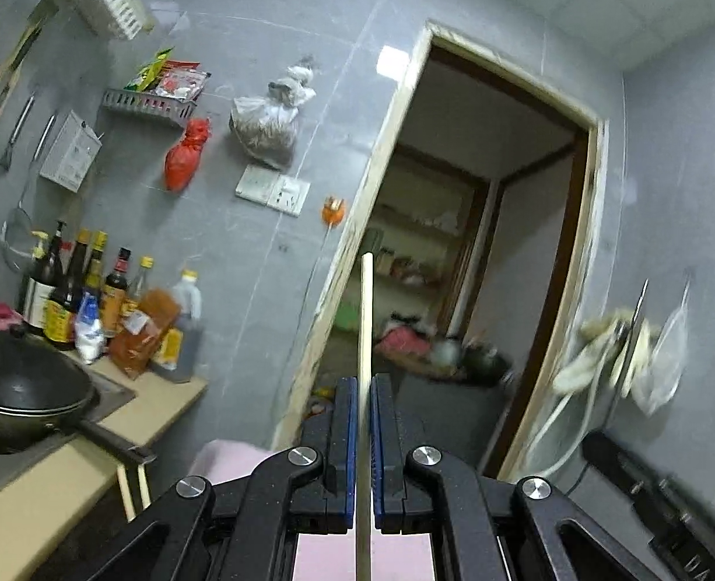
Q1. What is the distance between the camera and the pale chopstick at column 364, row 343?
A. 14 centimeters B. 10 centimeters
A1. A. 14 centimeters

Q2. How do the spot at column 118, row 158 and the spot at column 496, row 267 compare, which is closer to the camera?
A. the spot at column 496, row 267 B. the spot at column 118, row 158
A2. B. the spot at column 118, row 158

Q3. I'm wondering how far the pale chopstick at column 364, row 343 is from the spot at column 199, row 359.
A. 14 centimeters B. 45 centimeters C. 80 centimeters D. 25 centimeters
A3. C. 80 centimeters

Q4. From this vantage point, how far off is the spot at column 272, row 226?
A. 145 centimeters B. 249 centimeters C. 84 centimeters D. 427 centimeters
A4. C. 84 centimeters

